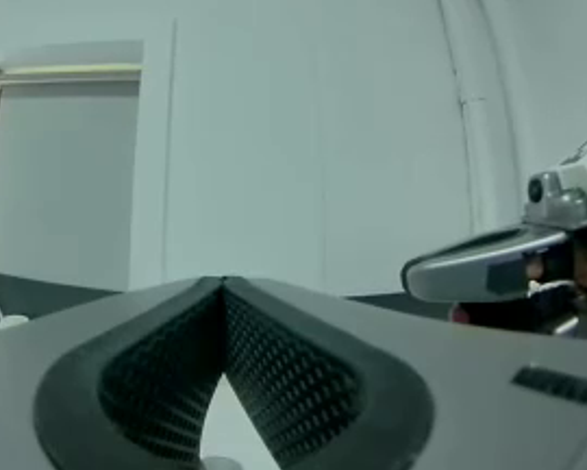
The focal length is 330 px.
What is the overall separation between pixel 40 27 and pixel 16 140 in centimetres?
47.1

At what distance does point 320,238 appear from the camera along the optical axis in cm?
104.5

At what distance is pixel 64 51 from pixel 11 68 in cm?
32.3

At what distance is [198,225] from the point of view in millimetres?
960

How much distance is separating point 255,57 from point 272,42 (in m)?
0.09

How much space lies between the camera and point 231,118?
95.5cm

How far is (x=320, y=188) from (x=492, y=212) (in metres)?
0.56

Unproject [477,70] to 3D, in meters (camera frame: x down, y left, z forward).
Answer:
(-0.520, -0.671, 1.013)

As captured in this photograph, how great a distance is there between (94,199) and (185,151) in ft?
1.42

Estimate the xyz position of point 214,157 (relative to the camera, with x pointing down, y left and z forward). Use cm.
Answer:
(-22.8, 23.8, 95.4)

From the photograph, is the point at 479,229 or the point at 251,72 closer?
the point at 251,72

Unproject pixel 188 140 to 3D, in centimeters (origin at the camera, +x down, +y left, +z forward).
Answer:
(-27.9, 31.8, 93.1)

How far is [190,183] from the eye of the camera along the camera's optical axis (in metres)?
0.94

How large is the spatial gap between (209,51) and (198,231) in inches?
23.15

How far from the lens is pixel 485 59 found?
1.08m

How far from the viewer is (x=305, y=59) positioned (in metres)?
0.99

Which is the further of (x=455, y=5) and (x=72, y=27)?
(x=455, y=5)

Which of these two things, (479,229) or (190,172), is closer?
(190,172)

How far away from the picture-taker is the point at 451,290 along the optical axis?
22.0 cm

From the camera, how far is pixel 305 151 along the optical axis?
1014 mm

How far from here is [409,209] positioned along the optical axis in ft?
3.61
